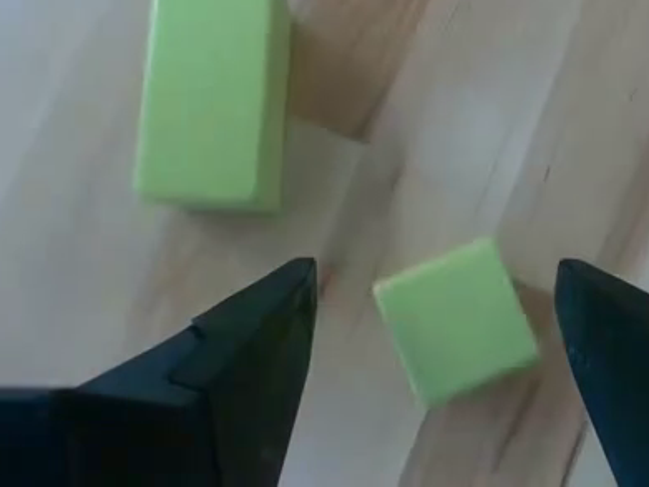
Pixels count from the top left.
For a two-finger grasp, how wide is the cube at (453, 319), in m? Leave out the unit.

0.029

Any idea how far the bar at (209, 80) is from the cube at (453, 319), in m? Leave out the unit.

0.078

